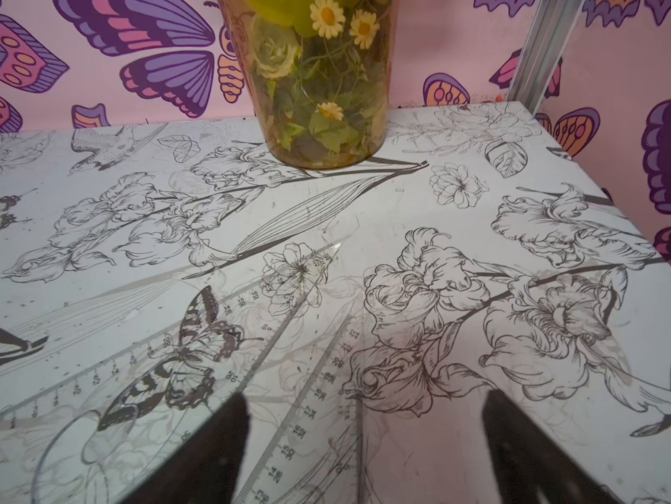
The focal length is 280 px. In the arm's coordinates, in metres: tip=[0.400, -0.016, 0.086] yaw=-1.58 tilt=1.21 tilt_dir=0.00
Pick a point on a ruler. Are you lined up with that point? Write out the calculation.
Ruler: at (307, 469)
Where the gripper would land, going straight down: (369, 452)
Error right in the picture ≈ -0.032 m
Error up in the picture ≈ -0.007 m
Picture right, in the arm's axes = (cos(yaw), sin(yaw)) = (cos(-1.58), sin(-1.58)) = (-0.009, -1.000)
Picture up, in the arm's axes = (-sin(yaw), cos(yaw)) = (1.000, -0.009)
Move = error right × picture right + error up × picture up = -0.032 × (-0.009, -1.000) + (-0.007) × (1.000, -0.009) = (-0.007, 0.032) m
Goal = tip + move = (0.400, -0.016) + (-0.007, 0.032) = (0.393, 0.016) m
Length of the move = √((-0.007)² + 0.032²) = 0.033 m
Lined up (within 0.02 m)? 0.033 ≥ 0.02, so no
